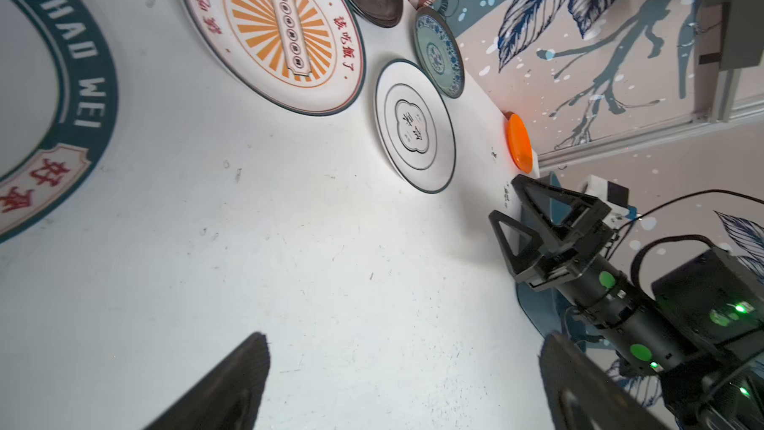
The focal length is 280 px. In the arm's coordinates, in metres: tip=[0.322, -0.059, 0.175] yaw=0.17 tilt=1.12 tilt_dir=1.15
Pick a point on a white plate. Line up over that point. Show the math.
White plate: pixel (296, 58)
Going straight down, the gripper lands at: (219, 325)
Gap right in the image ≈ 0.018 m
Gap up in the image ≈ 0.220 m
Image right, in the arm's axes = (cos(yaw), sin(yaw)) = (cos(0.17), sin(0.17)) = (0.986, 0.169)
Image up, in the arm's axes = (-sin(yaw), cos(yaw)) = (-0.169, 0.986)
Move = gap right × image right + gap up × image up = 0.018 × (0.986, 0.169) + 0.220 × (-0.169, 0.986) = (-0.019, 0.220) m
New position = tip + move = (0.322, -0.059) + (-0.019, 0.220) = (0.303, 0.161) m
Distance to move = √((-0.019)² + 0.220²) = 0.221 m
Lined up to begin with (within 0.02 m)? 0.221 ≥ 0.02, so no
